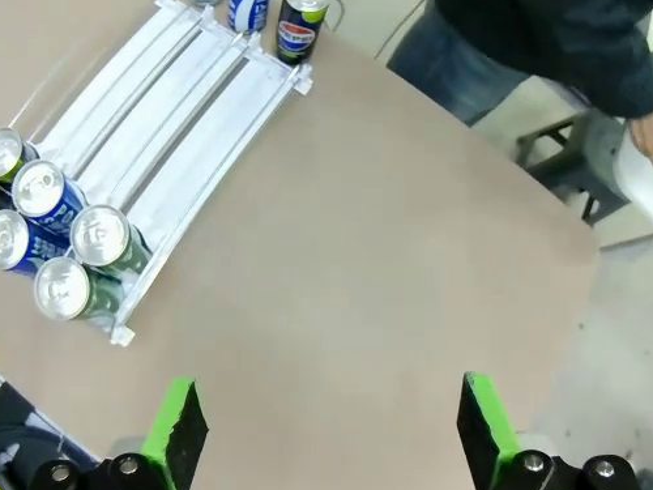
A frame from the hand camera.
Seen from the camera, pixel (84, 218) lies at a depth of 0.338 m.
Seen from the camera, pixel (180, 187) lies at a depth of 0.506 m.
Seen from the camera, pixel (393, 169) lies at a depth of 0.536 m.
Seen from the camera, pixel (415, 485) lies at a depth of 0.481 m.
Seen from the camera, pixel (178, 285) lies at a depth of 0.509 m.
